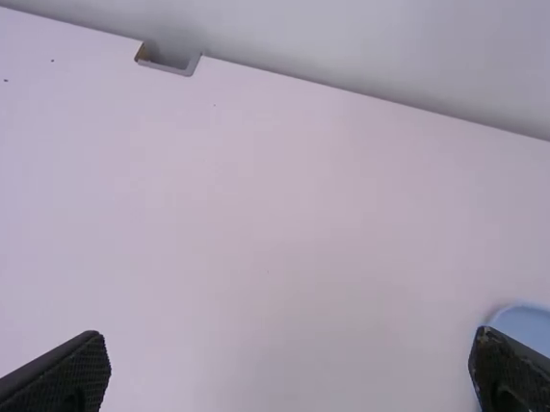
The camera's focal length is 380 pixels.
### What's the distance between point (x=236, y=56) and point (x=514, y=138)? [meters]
Roughly 0.310 m

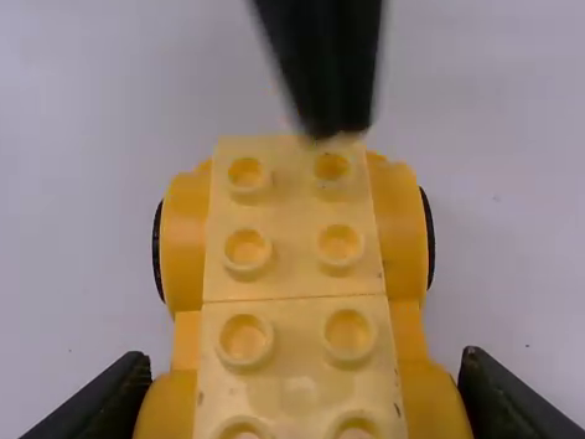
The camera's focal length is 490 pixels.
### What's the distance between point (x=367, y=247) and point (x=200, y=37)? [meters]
Roughly 0.132 m

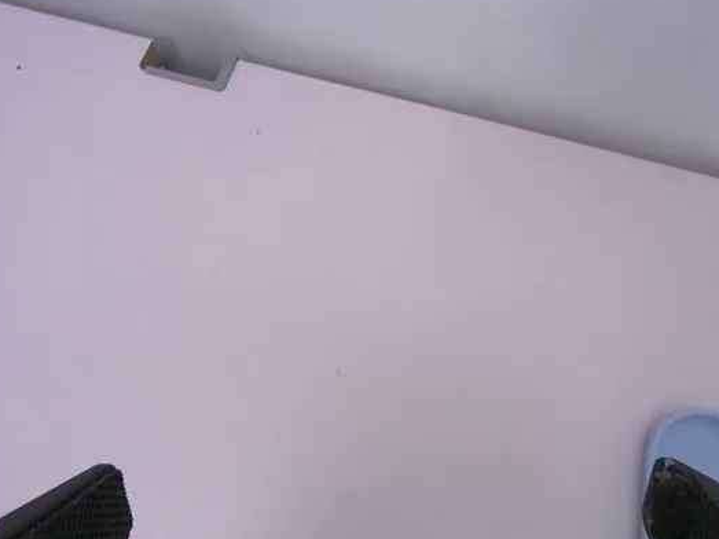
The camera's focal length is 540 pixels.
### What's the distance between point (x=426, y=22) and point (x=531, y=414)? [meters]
Roughly 0.263 m

